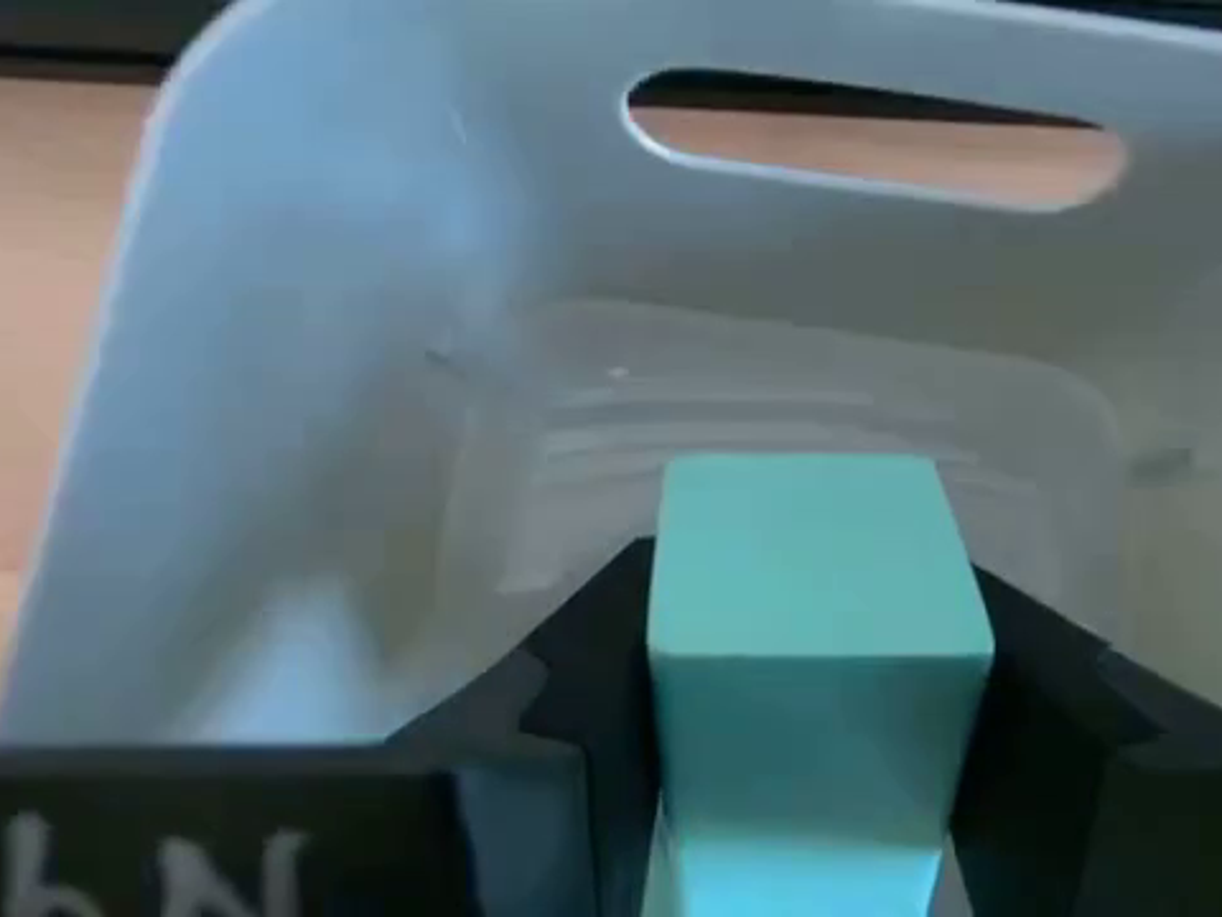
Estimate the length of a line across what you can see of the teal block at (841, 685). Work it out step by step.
Actual span ≈ 3.0 cm
Edges: (653, 685), (983, 685)
Span in pixels = 983 - 653 = 330 px
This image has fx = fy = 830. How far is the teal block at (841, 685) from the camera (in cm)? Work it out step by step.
Depth = focal length × actual span / span in pixels = 830 × 3.0 / 330 = 7.5 cm
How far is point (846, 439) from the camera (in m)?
0.15
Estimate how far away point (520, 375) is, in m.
0.15
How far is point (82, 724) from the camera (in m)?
0.10
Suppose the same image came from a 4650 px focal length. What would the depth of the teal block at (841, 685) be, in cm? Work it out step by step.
Depth = focal length × actual span / span in pixels = 4650 × 3.0 / 330 = 42.3 cm
